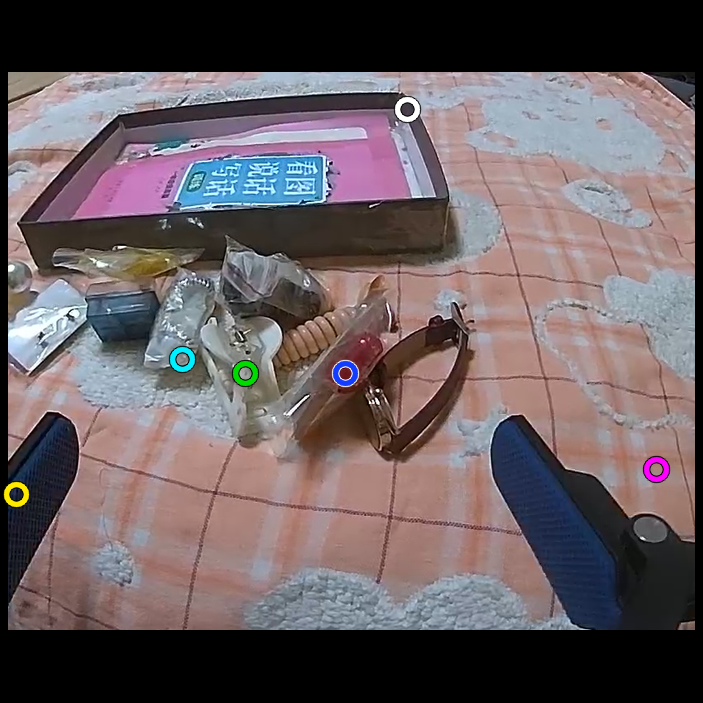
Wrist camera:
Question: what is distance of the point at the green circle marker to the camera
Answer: Approx. 23.6cm

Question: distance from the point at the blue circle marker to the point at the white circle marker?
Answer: Approx. 32.3cm

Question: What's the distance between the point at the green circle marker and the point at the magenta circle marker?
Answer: Approx. 20.8cm

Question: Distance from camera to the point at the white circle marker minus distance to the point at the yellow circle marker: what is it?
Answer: Approx. 36.8cm

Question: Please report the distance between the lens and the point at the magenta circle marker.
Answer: Approx. 21.4cm

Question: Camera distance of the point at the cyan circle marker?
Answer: Approx. 25.6cm

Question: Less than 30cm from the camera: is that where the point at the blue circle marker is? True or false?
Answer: True

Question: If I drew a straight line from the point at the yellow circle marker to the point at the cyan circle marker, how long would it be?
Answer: Approx. 18.3cm

